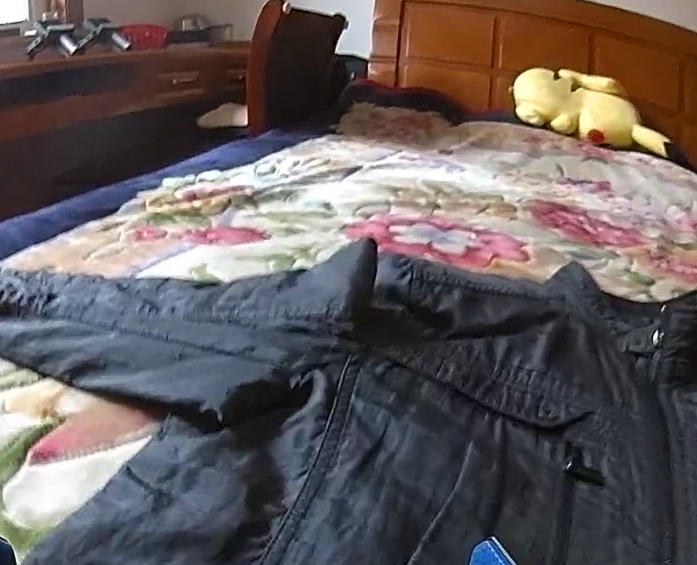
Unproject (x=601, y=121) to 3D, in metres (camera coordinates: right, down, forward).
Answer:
(0.710, -0.464, 1.345)

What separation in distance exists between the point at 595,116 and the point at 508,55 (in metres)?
0.364

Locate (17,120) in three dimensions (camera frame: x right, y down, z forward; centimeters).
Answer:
(-76.1, -42.7, 109.1)

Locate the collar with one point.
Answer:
(658, 323)

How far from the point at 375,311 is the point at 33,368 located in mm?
272

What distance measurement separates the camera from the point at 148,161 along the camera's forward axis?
1418 mm

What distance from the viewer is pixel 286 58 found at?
1.240 meters

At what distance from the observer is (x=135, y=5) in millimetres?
1782

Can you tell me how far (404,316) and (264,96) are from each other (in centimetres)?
93.0

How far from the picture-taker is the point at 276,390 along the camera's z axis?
0.339m

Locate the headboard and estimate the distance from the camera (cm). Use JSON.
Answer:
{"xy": [580, 44], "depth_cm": 147.0}

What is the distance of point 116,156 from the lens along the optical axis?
4.776ft

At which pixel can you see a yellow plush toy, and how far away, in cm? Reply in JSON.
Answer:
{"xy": [584, 109], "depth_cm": 137.5}

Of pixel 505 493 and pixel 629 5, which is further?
pixel 629 5

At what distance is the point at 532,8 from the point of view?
1505 millimetres

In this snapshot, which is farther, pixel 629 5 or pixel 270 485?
pixel 629 5

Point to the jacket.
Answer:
[422, 533]

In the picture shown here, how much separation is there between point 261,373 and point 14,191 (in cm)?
118.1

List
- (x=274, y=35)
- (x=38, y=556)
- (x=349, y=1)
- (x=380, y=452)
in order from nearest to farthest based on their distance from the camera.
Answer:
(x=38, y=556) → (x=380, y=452) → (x=274, y=35) → (x=349, y=1)

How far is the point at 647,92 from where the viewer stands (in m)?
1.413

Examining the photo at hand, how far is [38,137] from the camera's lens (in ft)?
3.953
